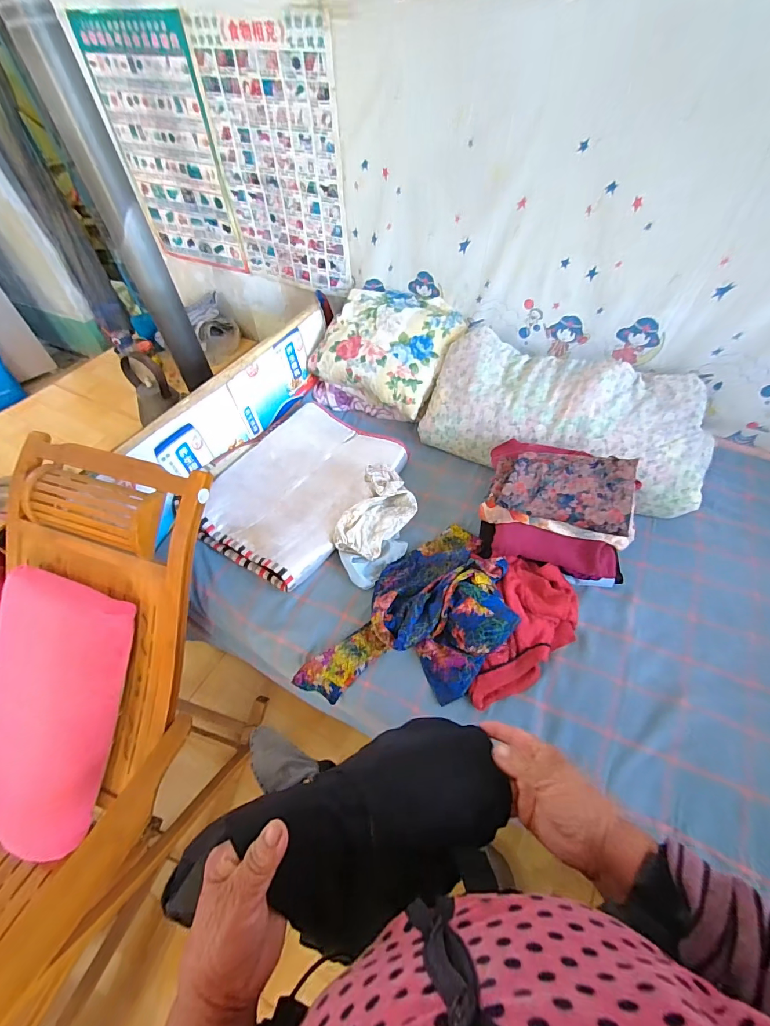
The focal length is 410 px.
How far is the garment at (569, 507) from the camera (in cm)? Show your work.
Endpoints: (479, 507), (634, 528)
Physical span ≈ 34.2 cm
Span in pixels = √((634 - 479)² + (528 - 507)²) = 156 px
Distance = focal length · physical span / span in pixels = 410 · 34.2 / 156 = 89.9 cm
